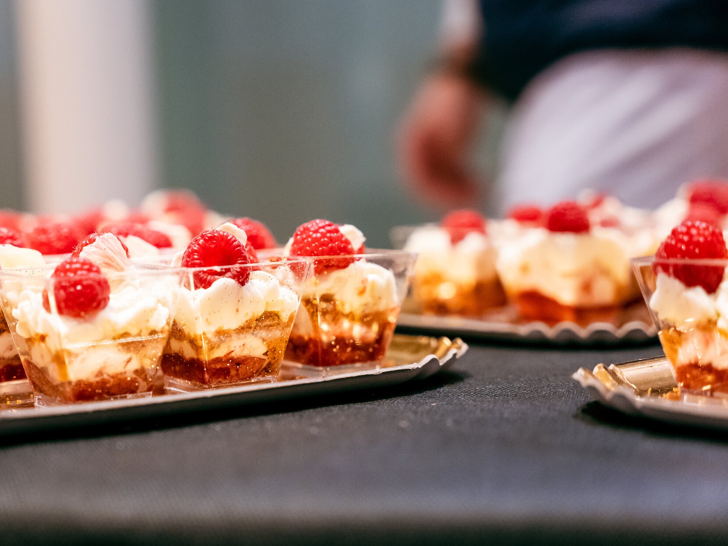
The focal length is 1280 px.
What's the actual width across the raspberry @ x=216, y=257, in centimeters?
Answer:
2.2 cm
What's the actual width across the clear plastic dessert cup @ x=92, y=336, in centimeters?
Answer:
5.1 cm
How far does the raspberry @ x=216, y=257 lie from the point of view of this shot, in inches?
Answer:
17.2 in
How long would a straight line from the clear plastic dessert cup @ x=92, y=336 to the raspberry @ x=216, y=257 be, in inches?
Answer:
2.0 in
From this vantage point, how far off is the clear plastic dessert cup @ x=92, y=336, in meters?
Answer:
0.420 m
